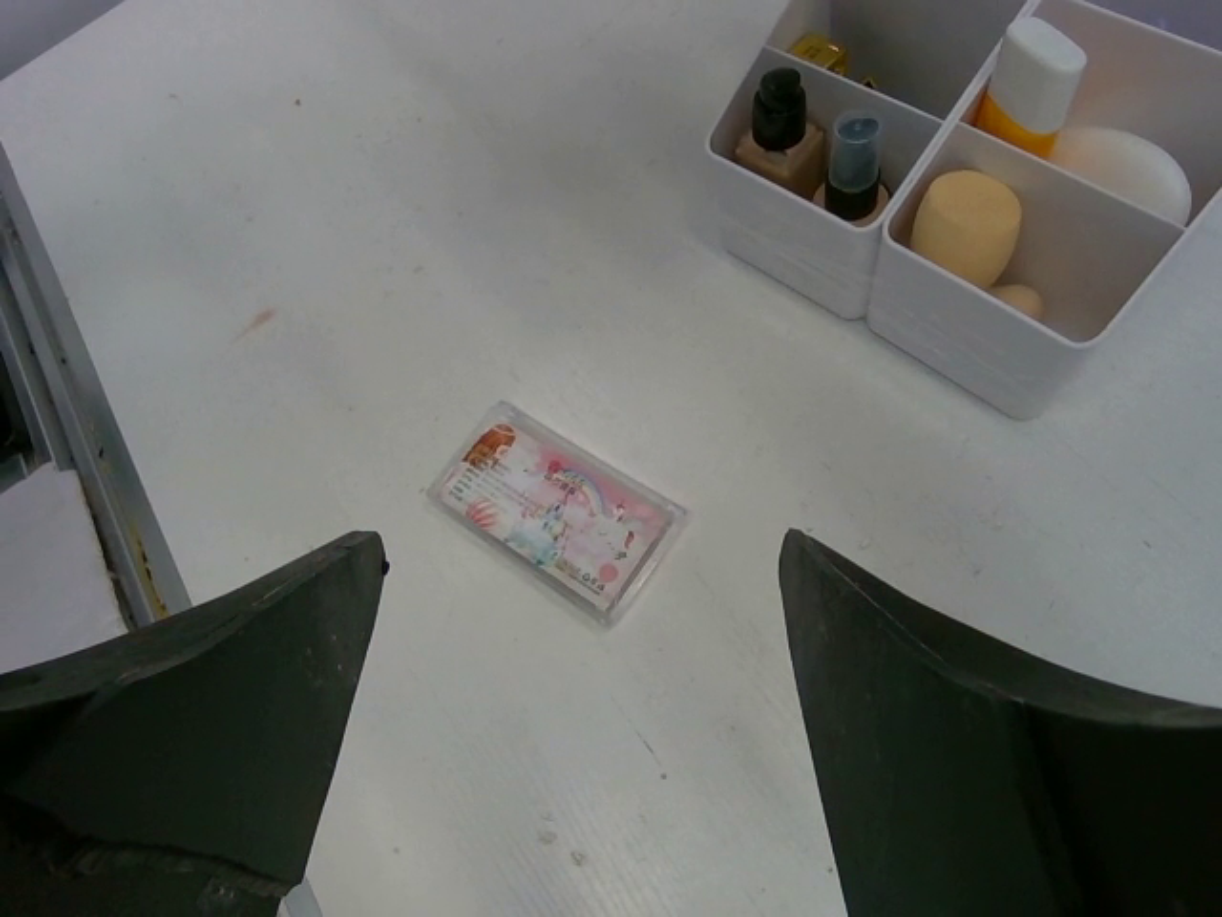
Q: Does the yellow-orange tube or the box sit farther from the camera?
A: box
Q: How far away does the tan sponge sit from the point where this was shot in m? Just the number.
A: 0.291
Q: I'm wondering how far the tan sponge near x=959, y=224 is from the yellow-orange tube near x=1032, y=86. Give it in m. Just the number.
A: 0.052
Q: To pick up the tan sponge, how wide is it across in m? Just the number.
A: 0.041
